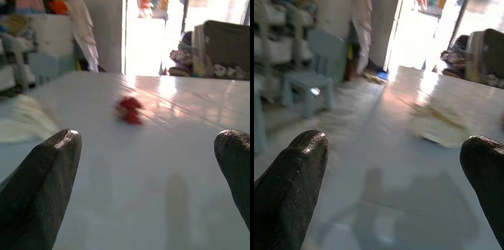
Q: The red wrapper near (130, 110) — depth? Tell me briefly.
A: The distance between the lens and the red wrapper near (130, 110) is 41.4 centimeters.
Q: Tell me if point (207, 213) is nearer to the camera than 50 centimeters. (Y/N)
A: Y
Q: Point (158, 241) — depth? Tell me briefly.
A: The camera sees point (158, 241) at a depth of 19.2 centimeters.
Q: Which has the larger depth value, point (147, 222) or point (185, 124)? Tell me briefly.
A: Comparing how far point (147, 222) and point (185, 124) are from the camera, the farther is point (185, 124).
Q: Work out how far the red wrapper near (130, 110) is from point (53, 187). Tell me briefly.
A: The segment joining the red wrapper near (130, 110) and point (53, 187) has a length of 35.1 centimeters.
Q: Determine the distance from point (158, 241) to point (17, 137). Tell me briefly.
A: From point (158, 241) to point (17, 137) it is 26.2 centimeters.
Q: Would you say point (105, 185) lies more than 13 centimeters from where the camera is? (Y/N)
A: Y
